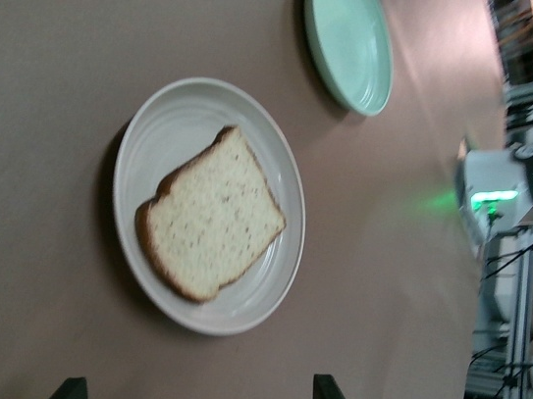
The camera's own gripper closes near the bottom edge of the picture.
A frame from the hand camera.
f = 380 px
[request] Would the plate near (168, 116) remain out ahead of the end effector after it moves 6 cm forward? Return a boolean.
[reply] true
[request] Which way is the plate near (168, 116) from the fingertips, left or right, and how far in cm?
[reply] left by 3.4 cm
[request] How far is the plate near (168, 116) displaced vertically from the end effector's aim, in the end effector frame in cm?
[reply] up by 14.4 cm
